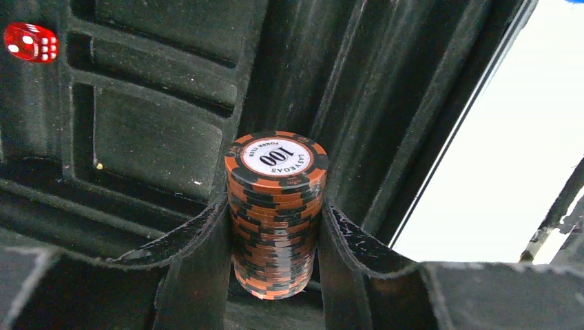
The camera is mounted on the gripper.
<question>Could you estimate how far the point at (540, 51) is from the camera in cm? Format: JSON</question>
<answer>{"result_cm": 16.0}</answer>
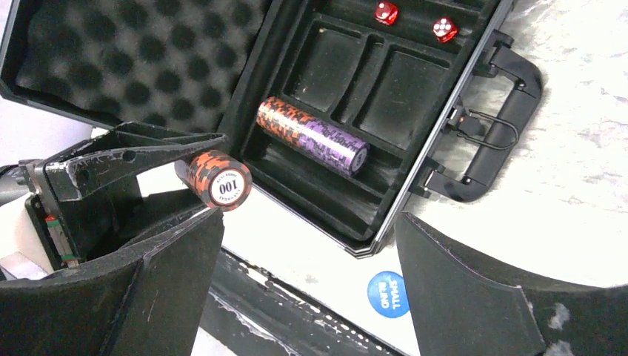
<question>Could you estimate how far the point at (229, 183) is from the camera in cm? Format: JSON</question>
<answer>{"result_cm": 23.6}</answer>
